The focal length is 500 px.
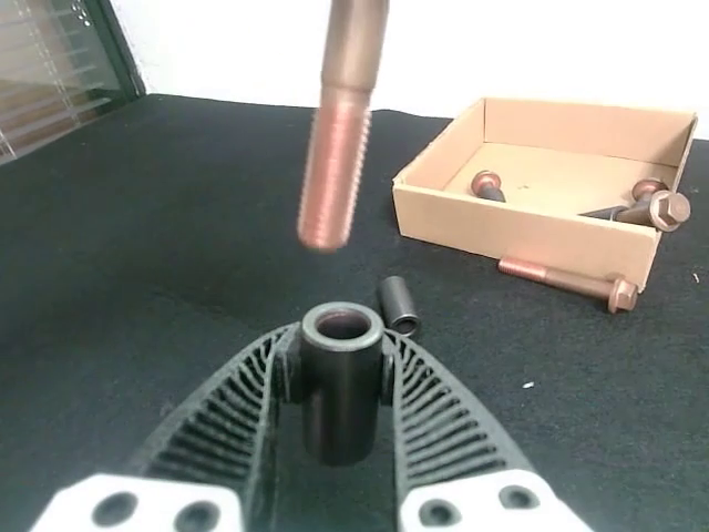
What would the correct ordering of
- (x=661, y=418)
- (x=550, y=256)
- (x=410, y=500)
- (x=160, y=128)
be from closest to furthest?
1. (x=410, y=500)
2. (x=661, y=418)
3. (x=550, y=256)
4. (x=160, y=128)

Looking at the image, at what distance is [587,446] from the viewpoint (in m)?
0.208

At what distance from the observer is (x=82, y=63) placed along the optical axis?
648mm

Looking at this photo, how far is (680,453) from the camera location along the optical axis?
20.0 cm

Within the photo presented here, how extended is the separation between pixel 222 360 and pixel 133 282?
117 mm

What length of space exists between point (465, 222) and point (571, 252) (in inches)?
2.46

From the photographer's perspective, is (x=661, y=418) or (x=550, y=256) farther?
(x=550, y=256)

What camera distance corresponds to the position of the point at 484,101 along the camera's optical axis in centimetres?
40.9

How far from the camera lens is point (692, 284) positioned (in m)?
0.270

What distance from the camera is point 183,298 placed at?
324mm

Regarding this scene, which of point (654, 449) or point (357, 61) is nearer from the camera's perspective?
point (357, 61)

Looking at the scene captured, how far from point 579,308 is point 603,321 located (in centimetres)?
1.4

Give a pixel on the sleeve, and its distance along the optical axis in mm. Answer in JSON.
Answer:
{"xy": [341, 398], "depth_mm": 118}

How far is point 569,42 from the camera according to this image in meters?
0.398

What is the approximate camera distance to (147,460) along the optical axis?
0.268 ft

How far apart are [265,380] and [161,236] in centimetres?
31.8

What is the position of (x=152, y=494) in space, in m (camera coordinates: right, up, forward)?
(-0.031, -0.033, 0.073)

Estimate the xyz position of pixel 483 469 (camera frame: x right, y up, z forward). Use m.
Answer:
(0.020, -0.035, 0.085)
